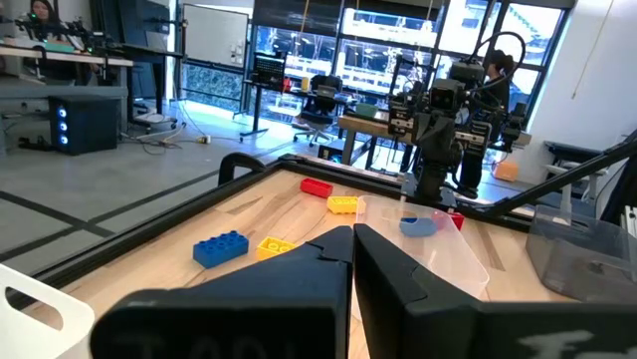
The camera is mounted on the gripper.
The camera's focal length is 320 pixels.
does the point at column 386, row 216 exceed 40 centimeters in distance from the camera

yep

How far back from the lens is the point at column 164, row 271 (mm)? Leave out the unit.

376

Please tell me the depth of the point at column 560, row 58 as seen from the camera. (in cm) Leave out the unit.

366.8

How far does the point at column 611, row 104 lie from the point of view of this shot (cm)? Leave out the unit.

353.1

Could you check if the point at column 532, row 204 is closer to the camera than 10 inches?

nope

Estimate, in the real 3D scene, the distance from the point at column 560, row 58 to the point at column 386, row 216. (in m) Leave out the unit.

4.287

